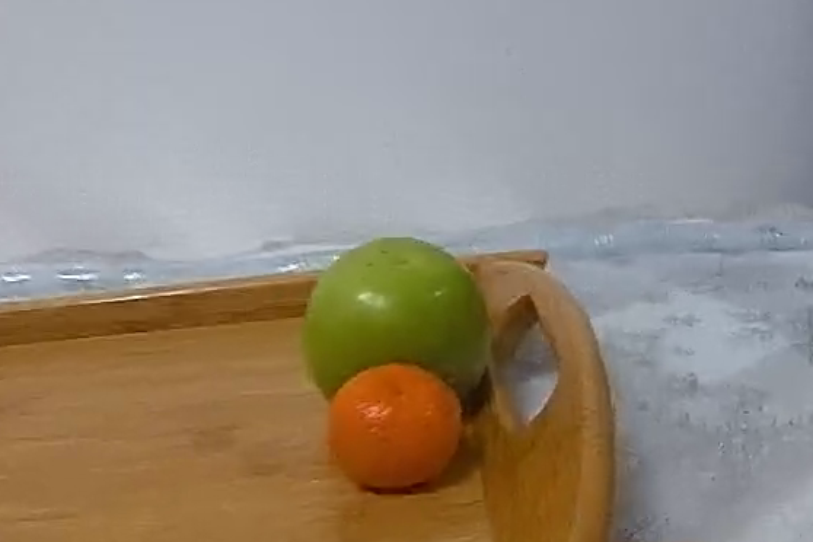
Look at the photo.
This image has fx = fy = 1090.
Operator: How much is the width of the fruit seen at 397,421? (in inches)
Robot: 1.4 in
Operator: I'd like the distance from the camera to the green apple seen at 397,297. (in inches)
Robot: 12.5 in
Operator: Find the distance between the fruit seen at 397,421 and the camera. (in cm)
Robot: 28.9 cm
